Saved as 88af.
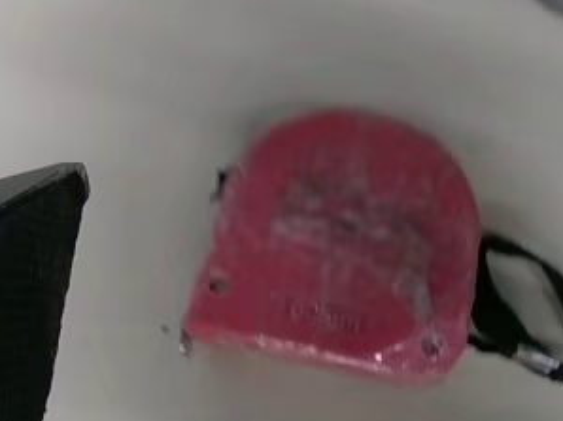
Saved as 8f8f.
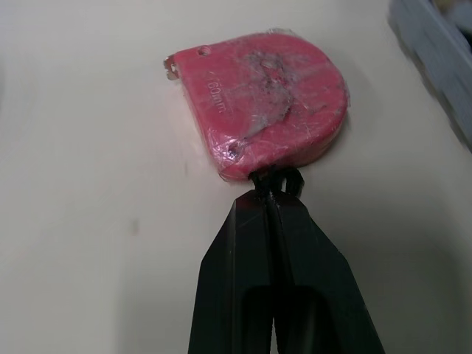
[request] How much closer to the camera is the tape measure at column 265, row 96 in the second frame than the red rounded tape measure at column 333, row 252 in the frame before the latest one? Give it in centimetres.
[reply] 5.3 centimetres.
